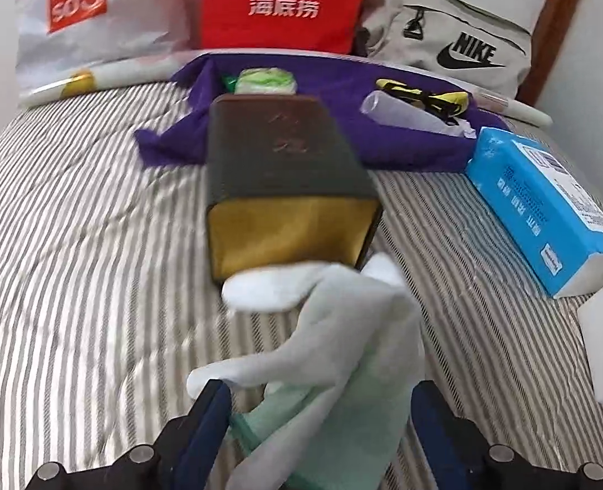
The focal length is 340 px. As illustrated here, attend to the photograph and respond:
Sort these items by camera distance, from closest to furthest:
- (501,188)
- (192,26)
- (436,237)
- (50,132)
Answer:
1. (436,237)
2. (501,188)
3. (50,132)
4. (192,26)

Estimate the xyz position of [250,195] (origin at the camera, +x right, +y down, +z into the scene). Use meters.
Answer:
(-0.021, -0.021, 0.138)

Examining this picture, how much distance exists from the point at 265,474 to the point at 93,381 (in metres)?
0.10

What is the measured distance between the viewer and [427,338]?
17.4 cm

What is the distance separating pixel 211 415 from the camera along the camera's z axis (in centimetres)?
8.8

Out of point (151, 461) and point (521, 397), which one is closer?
point (151, 461)

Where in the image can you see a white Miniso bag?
(93, 6)

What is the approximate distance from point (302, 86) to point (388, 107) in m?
0.11

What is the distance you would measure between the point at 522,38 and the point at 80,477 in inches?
31.13

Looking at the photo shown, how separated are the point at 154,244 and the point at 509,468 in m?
0.20

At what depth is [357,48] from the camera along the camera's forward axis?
1.718 feet

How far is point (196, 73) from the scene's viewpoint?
13.92 inches

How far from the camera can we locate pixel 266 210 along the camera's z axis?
143 millimetres

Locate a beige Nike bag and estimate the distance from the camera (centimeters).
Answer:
(444, 45), 44.9 centimeters

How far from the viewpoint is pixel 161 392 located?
0.14m

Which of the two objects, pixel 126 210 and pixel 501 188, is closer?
pixel 126 210

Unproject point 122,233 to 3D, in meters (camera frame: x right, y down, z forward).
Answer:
(-0.116, -0.011, 0.200)

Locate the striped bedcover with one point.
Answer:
(49, 302)

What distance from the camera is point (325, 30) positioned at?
1.463 feet

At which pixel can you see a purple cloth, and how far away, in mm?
(383, 146), 266 mm

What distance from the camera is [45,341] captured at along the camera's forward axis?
0.463 feet
